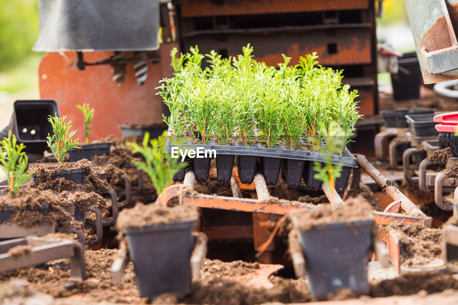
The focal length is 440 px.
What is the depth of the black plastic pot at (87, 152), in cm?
397.8
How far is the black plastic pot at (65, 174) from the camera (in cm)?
304.1
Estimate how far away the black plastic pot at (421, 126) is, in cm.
405.1
